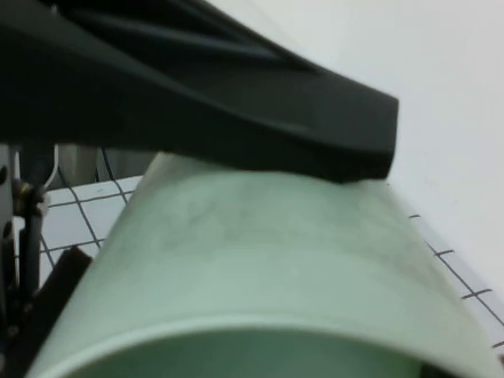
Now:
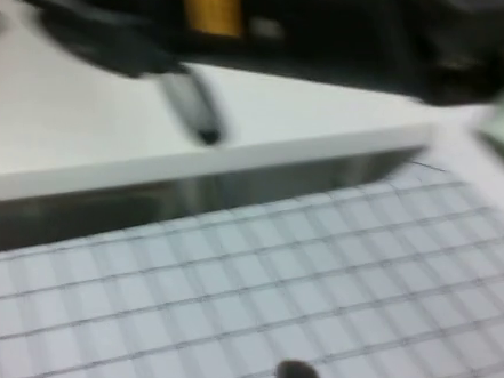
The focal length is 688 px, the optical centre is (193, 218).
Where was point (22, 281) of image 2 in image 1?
out of view
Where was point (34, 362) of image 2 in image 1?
out of view
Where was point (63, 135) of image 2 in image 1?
out of view
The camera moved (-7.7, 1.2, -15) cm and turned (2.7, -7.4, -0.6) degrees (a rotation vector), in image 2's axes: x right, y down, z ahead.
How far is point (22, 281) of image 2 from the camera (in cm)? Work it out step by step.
Match in image 1: out of view, so can't triangulate
Depth by eye: about 62.0 cm
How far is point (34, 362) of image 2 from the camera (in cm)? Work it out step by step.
Match in image 1: out of view, so can't triangulate
Depth by eye: about 55.4 cm
